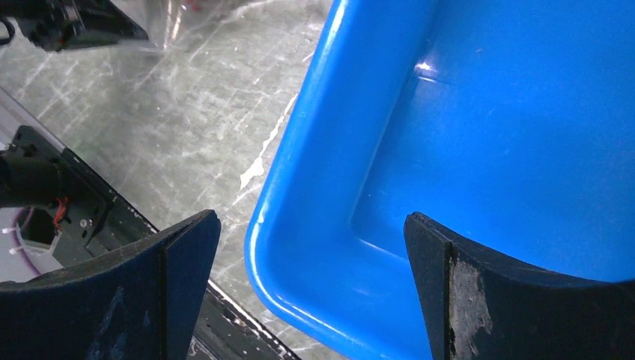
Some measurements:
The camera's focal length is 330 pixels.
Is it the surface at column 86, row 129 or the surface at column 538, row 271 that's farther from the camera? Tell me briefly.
Looks like the surface at column 86, row 129.
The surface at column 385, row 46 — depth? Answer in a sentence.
I'd say 0.244 m.
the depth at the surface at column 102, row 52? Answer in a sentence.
It's 0.420 m away.
